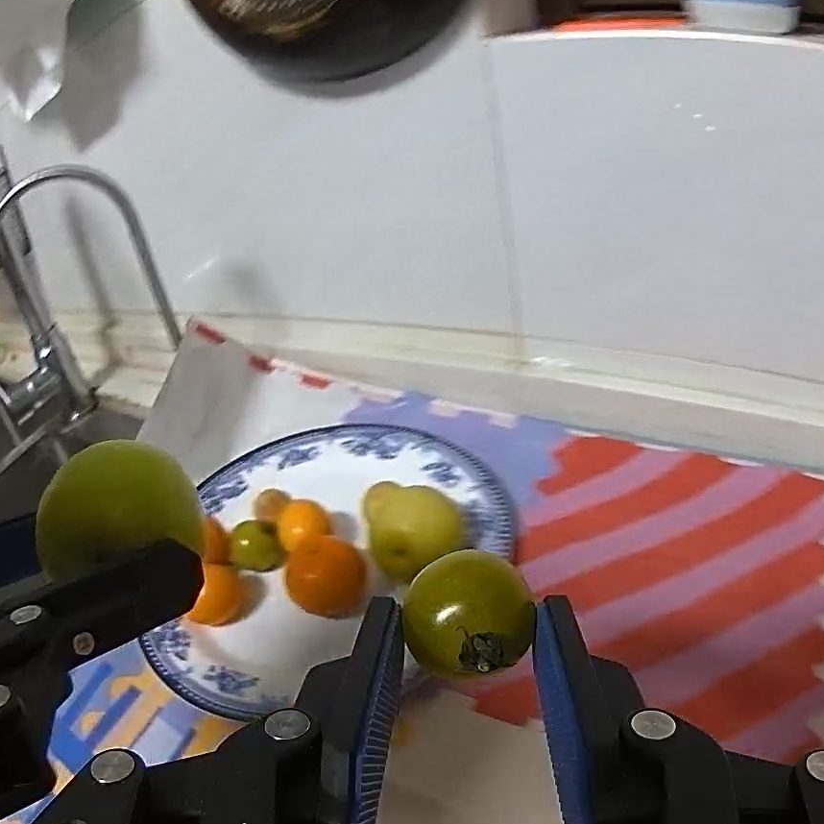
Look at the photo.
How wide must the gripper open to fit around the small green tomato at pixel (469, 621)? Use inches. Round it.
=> 1 in
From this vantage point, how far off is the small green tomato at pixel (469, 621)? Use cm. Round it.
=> 11 cm
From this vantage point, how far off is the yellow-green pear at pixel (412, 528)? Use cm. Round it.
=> 28 cm
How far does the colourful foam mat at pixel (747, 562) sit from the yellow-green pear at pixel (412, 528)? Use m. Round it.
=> 0.17 m
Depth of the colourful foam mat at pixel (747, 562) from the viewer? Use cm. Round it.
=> 28 cm
